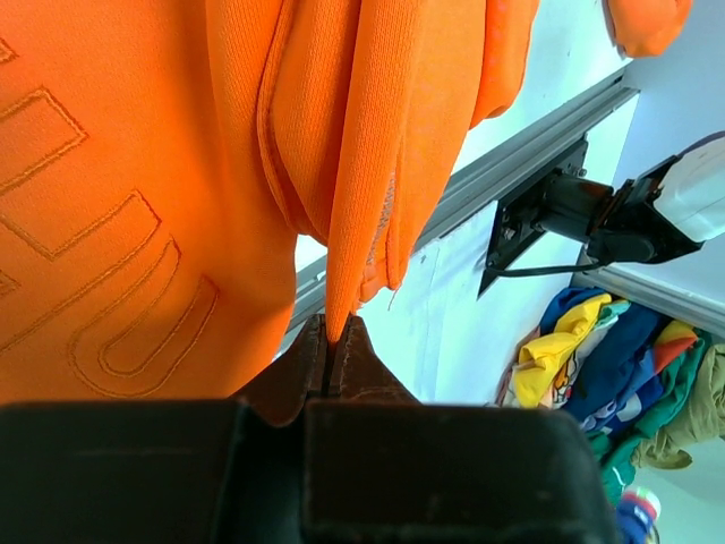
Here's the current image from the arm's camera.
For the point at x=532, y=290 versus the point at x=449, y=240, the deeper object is the point at x=532, y=290.
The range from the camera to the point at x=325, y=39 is 4.1 inches.
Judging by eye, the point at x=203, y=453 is 1.3 inches from the camera.
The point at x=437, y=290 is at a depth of 15.5 inches.
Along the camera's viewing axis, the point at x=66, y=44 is 4.1 inches out.
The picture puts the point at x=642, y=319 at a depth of 27.5 inches.
